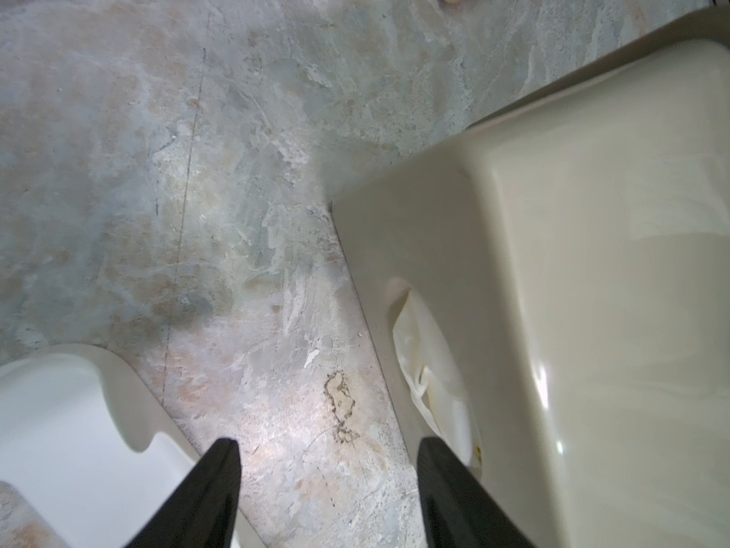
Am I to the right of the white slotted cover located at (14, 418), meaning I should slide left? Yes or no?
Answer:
Yes.
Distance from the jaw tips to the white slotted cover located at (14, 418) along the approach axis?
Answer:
Approx. 22 millimetres.
